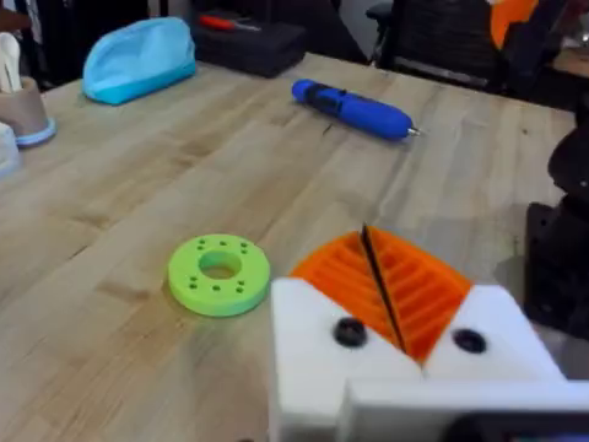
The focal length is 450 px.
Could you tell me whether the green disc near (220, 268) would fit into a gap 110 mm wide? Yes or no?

yes

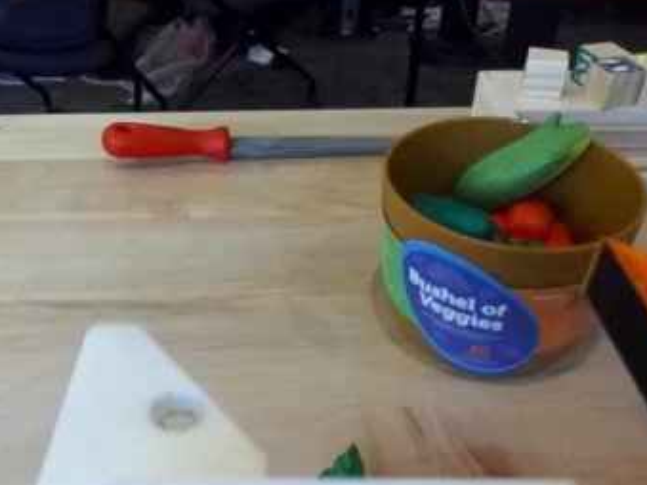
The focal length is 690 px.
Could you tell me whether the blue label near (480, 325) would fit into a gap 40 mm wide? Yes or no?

no

